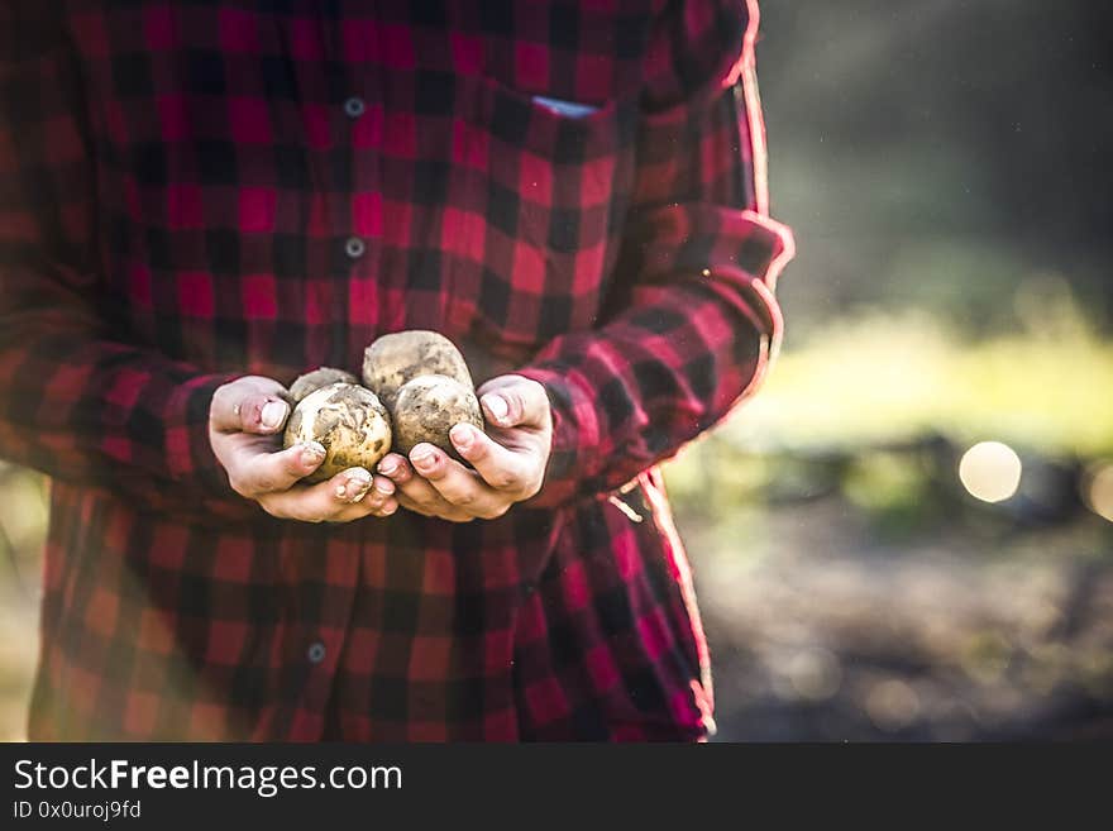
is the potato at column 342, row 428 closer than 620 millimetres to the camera No
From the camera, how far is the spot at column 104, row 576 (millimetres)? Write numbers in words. One thousand forty-two millimetres
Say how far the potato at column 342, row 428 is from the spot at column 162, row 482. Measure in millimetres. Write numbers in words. One hundred thirty-nine millimetres
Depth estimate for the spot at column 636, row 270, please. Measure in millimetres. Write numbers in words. One thousand one hundred three millimetres
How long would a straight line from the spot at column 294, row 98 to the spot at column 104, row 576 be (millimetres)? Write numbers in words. Three hundred thirty-seven millimetres
